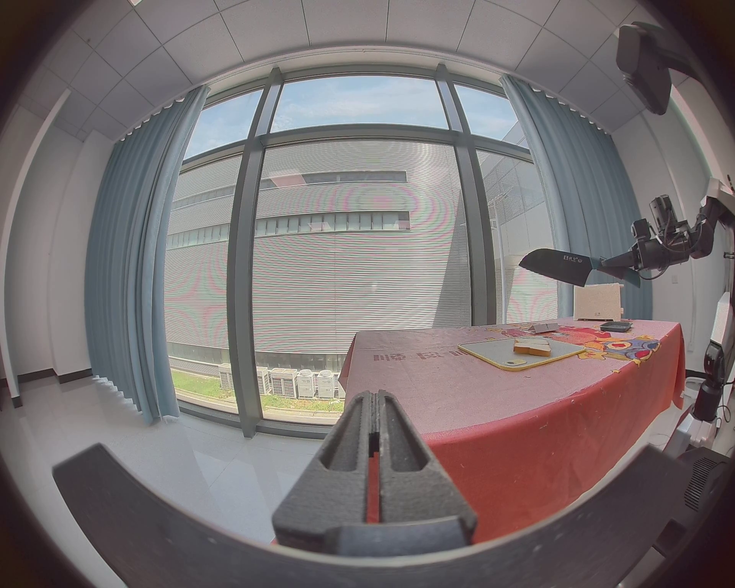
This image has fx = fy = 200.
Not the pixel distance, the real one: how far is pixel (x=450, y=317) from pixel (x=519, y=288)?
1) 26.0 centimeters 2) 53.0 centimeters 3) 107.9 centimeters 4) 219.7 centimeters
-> 2
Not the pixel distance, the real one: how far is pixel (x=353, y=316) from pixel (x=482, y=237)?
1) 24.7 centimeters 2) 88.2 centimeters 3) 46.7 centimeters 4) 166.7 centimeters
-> 2
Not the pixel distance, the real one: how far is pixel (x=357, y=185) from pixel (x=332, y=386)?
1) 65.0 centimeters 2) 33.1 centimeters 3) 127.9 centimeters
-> 3
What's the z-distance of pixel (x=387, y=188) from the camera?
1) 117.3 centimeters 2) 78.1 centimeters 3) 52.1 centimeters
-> 1
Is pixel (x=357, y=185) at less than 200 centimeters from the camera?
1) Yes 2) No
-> 1
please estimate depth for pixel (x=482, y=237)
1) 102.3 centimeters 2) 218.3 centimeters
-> 1
